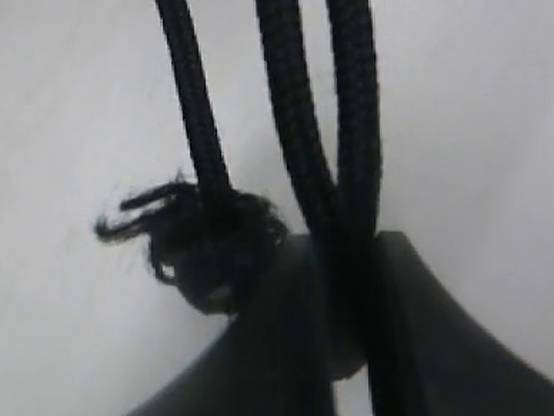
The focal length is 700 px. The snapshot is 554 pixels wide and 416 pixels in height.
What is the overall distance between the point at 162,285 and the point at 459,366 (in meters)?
0.19

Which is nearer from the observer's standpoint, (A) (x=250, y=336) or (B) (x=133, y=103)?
(A) (x=250, y=336)

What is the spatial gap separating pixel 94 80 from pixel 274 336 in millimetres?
185

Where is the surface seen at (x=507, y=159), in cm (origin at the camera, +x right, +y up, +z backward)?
(8.1, 1.7, -24.0)

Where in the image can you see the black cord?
(353, 39)

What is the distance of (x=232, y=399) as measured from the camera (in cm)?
7.1

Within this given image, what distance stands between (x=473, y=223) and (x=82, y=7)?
0.510 feet

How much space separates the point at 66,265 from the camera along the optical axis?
0.26 meters

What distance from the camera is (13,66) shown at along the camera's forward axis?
25.0 cm

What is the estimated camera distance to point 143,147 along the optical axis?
24.9 centimetres

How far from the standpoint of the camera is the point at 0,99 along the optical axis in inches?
9.92

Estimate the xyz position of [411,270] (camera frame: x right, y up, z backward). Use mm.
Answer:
(19, -9, -101)

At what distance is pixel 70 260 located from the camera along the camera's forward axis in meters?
0.26

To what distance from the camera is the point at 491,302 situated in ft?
0.80

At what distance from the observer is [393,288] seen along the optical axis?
94 millimetres

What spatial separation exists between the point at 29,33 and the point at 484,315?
0.19 metres

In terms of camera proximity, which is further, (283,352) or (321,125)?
(321,125)
